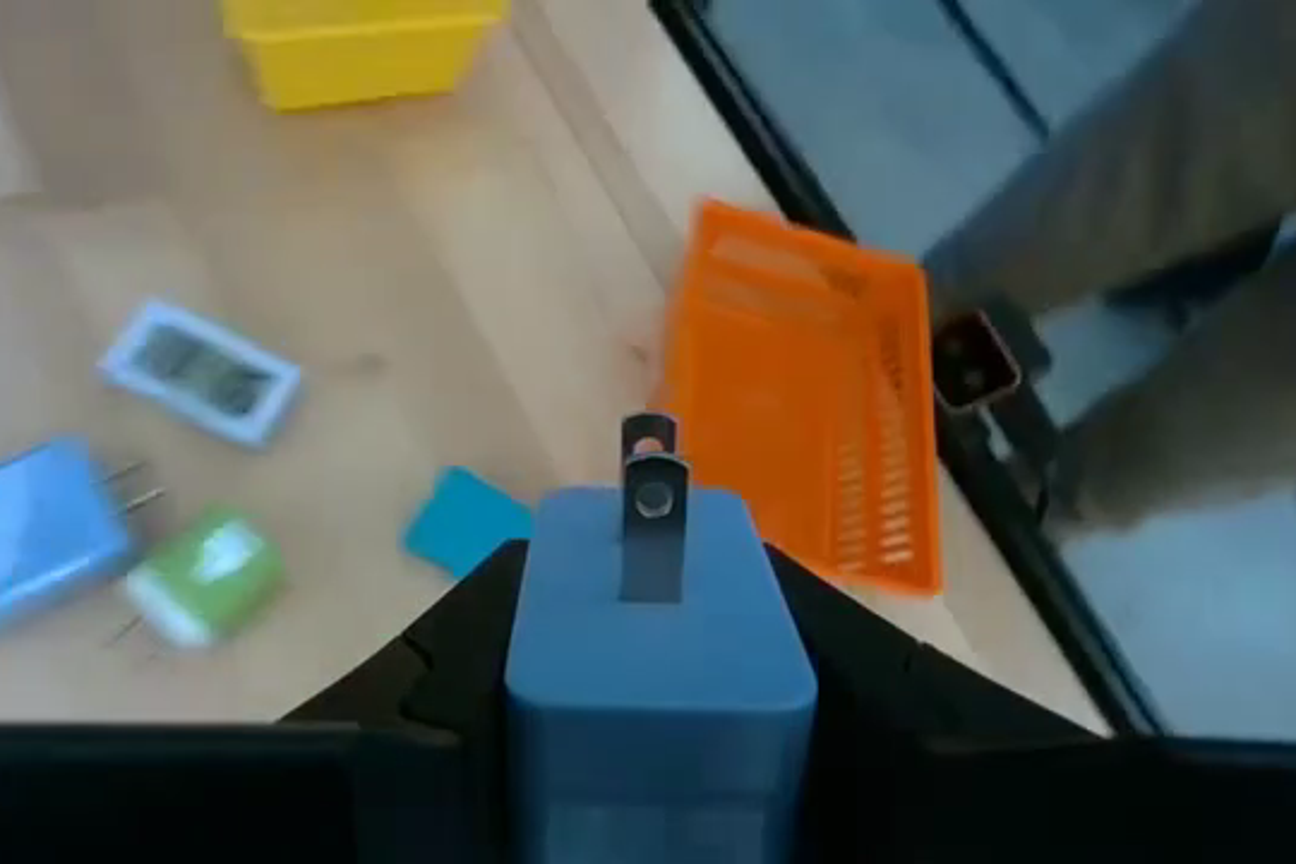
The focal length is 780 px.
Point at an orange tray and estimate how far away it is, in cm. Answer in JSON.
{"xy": [802, 421], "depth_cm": 37.6}
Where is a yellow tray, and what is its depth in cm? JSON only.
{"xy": [358, 44], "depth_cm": 32.5}
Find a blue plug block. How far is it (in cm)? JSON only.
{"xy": [18, 534], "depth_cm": 24.6}
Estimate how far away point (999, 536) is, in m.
0.388
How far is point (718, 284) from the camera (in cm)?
37.6
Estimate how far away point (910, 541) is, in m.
0.327
